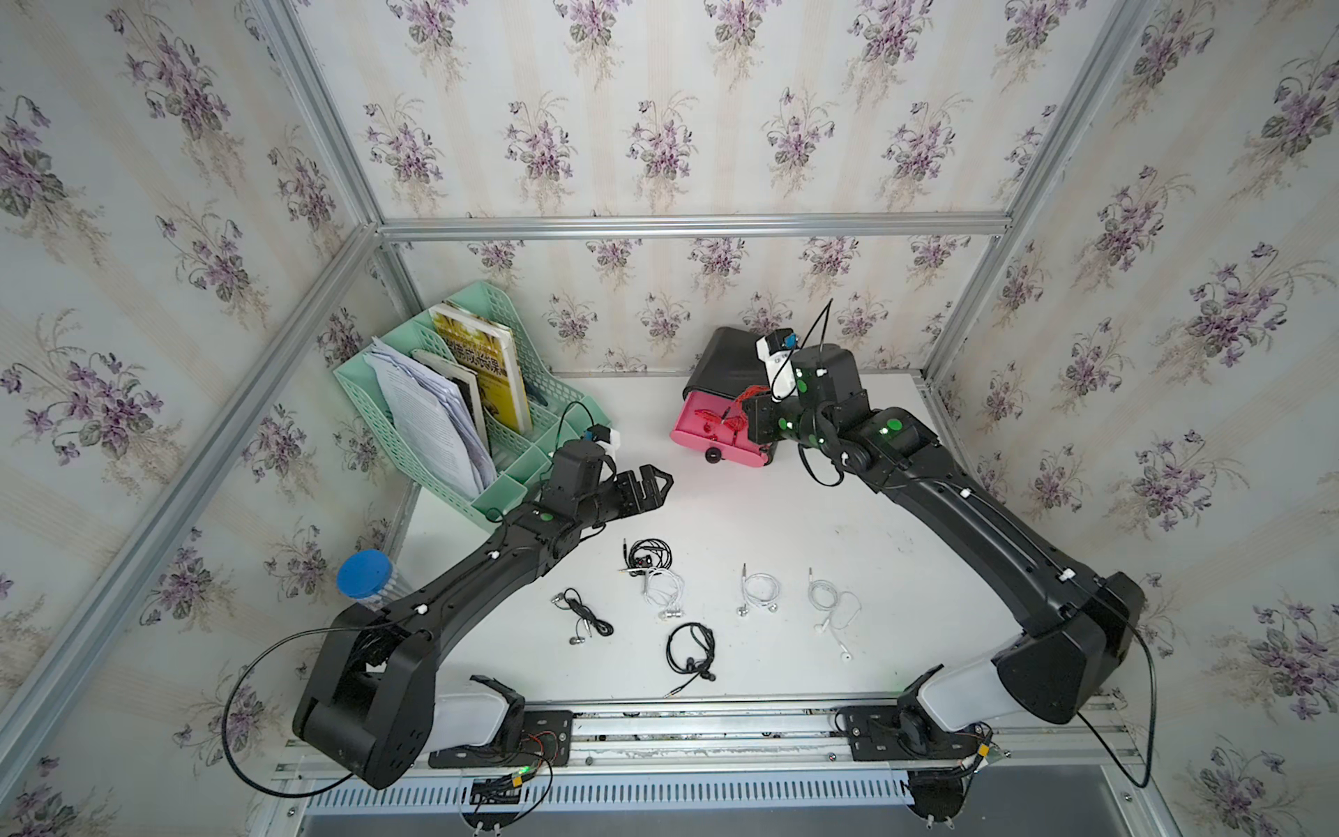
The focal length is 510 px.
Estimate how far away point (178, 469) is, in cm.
59.1
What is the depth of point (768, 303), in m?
1.133
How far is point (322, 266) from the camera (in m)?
0.842
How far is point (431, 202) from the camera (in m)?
0.938
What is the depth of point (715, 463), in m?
0.917
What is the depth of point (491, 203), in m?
0.949
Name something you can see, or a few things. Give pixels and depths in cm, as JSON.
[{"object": "dark thin book", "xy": [464, 379], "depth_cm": 93.0}, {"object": "black earphones", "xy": [570, 598], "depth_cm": 87.8}, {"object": "green plastic file organizer", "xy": [558, 425], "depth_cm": 102.7}, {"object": "aluminium mounting rail", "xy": [662, 732], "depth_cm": 76.6}, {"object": "white earphones", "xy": [663, 589], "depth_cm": 89.7}, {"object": "blue lidded shiny can", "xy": [361, 571], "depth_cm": 71.6}]
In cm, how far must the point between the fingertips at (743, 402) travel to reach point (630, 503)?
22.6
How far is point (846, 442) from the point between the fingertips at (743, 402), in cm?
24.7
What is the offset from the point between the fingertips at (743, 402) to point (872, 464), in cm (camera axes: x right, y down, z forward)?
10.0, 7.4, -24.3
